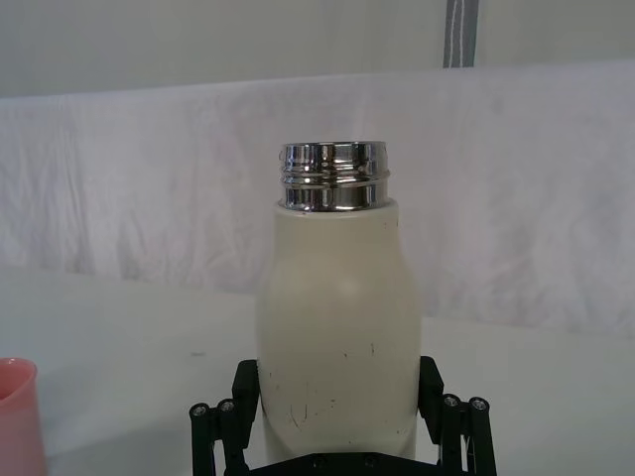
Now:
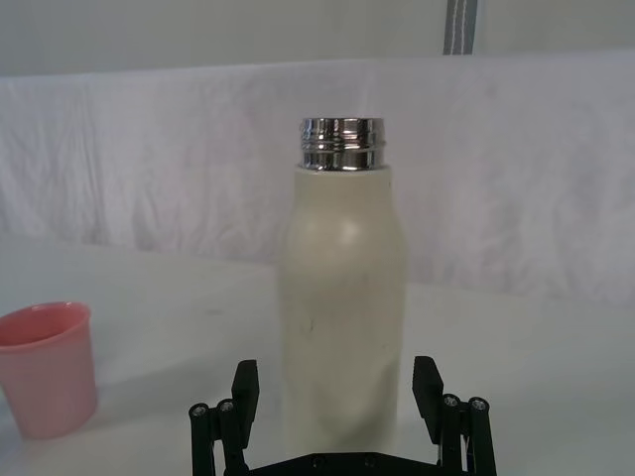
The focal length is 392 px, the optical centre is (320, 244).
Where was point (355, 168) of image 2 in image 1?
[352, 207]
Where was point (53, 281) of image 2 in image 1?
[24, 317]
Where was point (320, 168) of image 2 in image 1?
[307, 208]
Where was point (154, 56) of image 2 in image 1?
[143, 75]
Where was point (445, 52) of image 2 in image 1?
[445, 67]
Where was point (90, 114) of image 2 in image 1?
[73, 136]
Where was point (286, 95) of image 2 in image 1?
[277, 114]
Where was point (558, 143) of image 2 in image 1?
[571, 161]
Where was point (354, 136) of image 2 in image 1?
[349, 166]
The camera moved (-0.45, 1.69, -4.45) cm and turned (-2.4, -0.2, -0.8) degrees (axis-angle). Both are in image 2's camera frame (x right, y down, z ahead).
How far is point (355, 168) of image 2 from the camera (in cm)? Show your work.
In image 1: (352, 207)
Lens distortion: small
Without the rotation = (352, 207) rotated by (2.4, 0.2, 0.8) degrees = (354, 191)
Shift in y = 191 - 168 = 23 px
Pixels from centre = 191 - 244 = -53 px
Depth = (focal length * move down - pixels from centre * move ahead) / shift = (392 * 1.69 - (-53) * (-4.45)) / 23 = (662.48 - 235.85) / 23 = 426.63 / 23 = 18.5 cm
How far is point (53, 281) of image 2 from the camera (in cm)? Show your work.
In image 1: (24, 317)
Lens distortion: small
Without the rotation = (24, 317) rotated by (2.4, 0.2, 0.8) degrees = (27, 296)
Shift in x = 27 - 53 = -26 px
Pixels from centre = 27 - 320 = -293 px
Depth = (focal length * move right - pixels from centre * move ahead) / shift = (392 * (-0.45) - (-293) * (-4.45)) / (-26) = (-176.4 - 1303.85) / (-26) = -1480.25 / (-26) = 56.9 cm
